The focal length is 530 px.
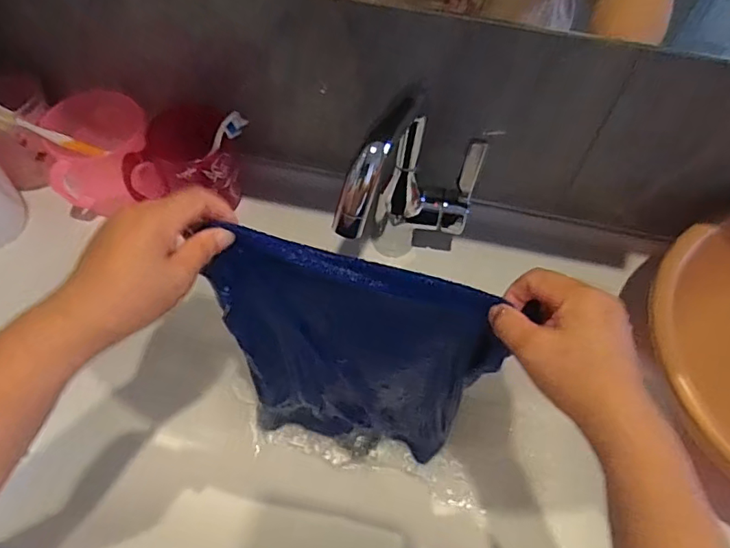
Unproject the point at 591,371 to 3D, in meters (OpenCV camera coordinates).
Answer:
(0.125, 0.054, 0.291)

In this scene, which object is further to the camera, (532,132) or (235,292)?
(532,132)

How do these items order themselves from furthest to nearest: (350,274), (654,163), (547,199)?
(547,199)
(654,163)
(350,274)

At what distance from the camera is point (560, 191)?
0.574m

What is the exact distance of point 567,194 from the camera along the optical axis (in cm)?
57.6

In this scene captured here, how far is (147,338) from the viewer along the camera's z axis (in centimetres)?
60.1

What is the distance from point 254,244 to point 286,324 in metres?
0.087

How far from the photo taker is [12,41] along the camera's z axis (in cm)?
54.0

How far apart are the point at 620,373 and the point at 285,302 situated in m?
0.239

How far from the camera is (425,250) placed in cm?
59.2

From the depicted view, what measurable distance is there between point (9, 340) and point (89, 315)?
4.1cm

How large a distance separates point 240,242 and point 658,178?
1.421 ft

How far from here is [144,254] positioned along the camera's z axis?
0.319 meters

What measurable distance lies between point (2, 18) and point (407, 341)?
1.664ft

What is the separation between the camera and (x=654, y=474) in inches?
10.68

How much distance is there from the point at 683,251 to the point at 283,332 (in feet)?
1.232

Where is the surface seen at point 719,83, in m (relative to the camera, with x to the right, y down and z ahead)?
(0.303, -0.163, 0.450)

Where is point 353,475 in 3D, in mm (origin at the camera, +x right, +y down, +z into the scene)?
(-13, 232, 608)

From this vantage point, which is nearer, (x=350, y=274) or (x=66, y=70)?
(x=350, y=274)

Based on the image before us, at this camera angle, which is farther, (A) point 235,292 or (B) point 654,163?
(B) point 654,163

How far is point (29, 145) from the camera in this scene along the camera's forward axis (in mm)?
565

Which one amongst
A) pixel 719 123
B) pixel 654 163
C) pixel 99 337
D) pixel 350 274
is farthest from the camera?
pixel 654 163

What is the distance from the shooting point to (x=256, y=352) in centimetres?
46.5
